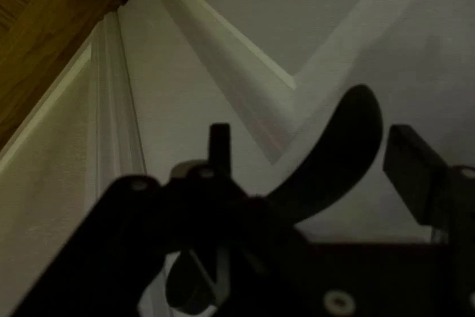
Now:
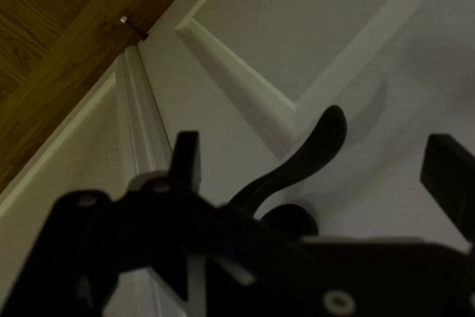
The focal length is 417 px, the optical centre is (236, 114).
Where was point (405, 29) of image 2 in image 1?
out of view
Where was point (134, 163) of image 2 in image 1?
[97, 151]
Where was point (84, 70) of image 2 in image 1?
[60, 42]
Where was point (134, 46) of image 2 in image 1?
[114, 12]
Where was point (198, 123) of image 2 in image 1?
[173, 105]
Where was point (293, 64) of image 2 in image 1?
[292, 24]
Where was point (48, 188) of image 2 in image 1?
[19, 177]
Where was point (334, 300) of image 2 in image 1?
on the gripper
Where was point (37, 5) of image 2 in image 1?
out of view
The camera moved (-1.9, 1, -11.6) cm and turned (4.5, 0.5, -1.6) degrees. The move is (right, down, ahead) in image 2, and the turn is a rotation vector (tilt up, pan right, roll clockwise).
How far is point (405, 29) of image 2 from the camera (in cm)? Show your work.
Match in image 1: out of view, so can't triangulate
Estimated depth ≈ 36.1 cm
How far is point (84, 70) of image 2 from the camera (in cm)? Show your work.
Match in image 1: (60, 42)
Lens distortion: small
Corrected for the turn = (60, 42) rotated by (-4.5, -0.5, 1.6) degrees = (59, 70)
Disparity in x = 59 - 84 = -25 px
Pixels from centre = 59 - 236 = -177 px
Depth = (focal length × move right - pixels from centre × move ahead) / disparity = (417 × (-1.9) - (-177) × (-11.6)) / (-25) = (-792.3 - 2053.2) / (-25) = -2845.5 / (-25) = 113.8 cm
